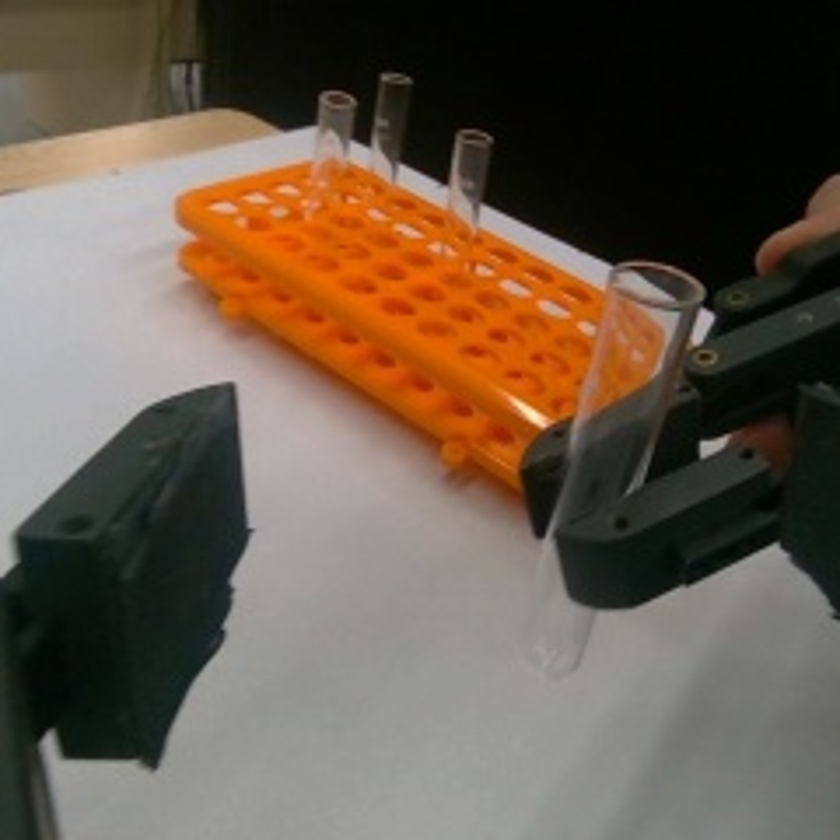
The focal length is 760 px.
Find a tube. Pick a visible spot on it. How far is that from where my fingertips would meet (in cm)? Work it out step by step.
Where the fingertips would meet: pixel (504, 433), depth ≈ 11.2 cm
Tube: pixel (652, 302), depth ≈ 11.7 cm
Ahead = object depth − fingertip depth = 11.7 − 11.2 = 0.5 cm
Right of the fingertips ≈ 2.4 cm
Down from the fingertips ≈ -2.0 cm
Total distance = √(ahead² + right² + down²) = √(0.5² + 2.4² + (-2.0)²) = 3.2 cm
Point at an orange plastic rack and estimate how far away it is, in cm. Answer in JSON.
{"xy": [456, 327], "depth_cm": 33.0}
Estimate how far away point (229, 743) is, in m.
0.22
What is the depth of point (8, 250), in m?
0.39
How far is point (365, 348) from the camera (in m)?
0.35
